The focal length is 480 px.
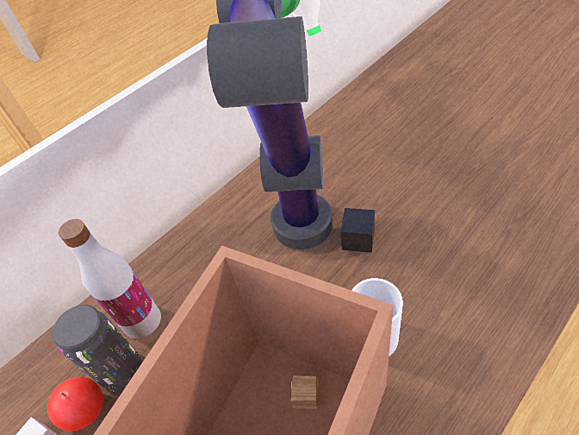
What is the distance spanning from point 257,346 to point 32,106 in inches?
88.08

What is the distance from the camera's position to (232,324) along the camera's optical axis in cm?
59.3

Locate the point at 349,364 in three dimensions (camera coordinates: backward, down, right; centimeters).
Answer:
(-60.2, 18.6, 7.6)

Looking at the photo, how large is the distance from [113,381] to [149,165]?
513 mm

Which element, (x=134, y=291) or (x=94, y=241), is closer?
(x=94, y=241)

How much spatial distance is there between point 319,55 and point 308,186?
0.718 meters

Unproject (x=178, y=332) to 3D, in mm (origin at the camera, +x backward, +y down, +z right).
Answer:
(-483, 116, -111)

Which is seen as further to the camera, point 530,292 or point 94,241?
point 530,292

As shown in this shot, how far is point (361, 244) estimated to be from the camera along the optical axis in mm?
760

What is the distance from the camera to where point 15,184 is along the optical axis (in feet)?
2.737

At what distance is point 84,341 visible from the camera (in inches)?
22.52

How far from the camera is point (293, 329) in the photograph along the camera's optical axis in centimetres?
59.8

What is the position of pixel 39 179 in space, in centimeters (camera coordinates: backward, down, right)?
(-86.1, -6.8, -44.5)

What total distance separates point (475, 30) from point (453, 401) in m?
0.899

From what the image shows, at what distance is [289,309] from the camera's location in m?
0.556

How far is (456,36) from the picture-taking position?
1.133 m

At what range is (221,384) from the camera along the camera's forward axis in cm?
61.5

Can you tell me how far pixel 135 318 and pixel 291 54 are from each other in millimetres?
447

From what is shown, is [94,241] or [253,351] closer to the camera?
[94,241]

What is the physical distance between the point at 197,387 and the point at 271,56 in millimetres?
375

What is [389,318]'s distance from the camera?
1.516 ft
